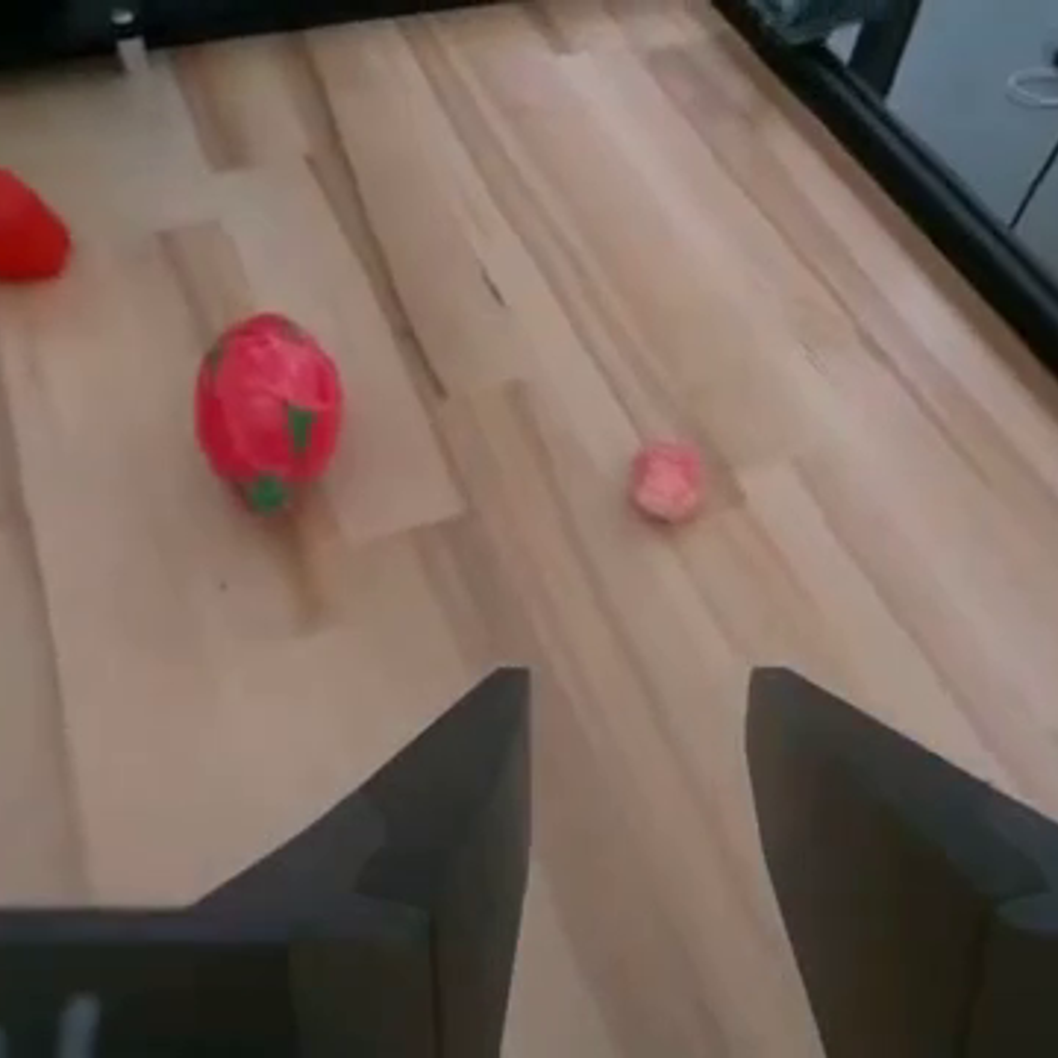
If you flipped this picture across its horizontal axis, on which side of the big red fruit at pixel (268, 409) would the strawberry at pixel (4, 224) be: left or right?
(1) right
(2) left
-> (2) left
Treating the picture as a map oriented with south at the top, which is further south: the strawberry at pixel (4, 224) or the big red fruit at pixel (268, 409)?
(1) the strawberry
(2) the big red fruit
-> (1) the strawberry
